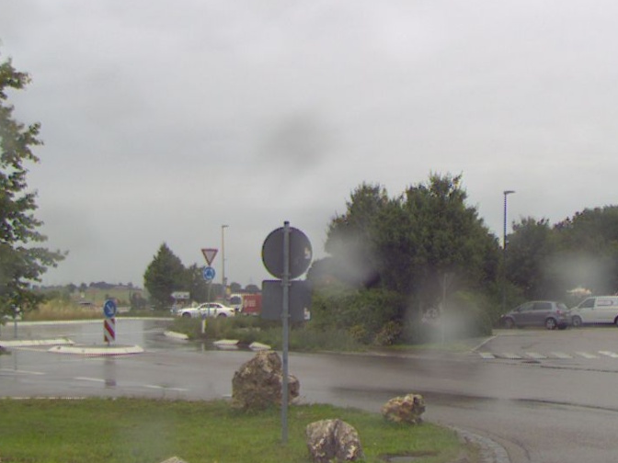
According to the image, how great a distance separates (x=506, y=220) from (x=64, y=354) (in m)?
38.3

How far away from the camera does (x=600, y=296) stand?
58937 mm

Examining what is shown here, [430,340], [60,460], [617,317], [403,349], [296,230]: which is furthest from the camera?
[617,317]

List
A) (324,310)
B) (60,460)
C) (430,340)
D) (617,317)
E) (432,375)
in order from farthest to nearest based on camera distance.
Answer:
(617,317)
(324,310)
(430,340)
(432,375)
(60,460)

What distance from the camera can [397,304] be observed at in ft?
126

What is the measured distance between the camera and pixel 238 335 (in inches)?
1407

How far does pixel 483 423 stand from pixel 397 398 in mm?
1193

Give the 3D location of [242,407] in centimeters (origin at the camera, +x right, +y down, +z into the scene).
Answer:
(-102, 263, 1391)

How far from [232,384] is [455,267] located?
21572 mm

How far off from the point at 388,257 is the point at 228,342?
720 centimetres

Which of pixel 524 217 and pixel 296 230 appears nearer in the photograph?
pixel 296 230

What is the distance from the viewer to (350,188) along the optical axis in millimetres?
41830

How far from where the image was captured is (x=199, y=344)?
39.7 m

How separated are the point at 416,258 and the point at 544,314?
19854 mm

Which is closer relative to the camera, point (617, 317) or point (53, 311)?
point (53, 311)

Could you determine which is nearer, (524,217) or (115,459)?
(115,459)

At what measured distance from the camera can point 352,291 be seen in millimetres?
39112

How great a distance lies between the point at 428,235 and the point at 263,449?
25060 mm

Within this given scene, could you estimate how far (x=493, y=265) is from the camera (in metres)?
56.5

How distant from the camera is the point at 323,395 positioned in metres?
14.2

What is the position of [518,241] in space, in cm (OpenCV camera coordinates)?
(1391, 63, 6014)

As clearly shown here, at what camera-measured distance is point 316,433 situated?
26.9 ft

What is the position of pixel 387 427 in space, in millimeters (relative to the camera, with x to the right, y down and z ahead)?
(950, 2277, 10748)
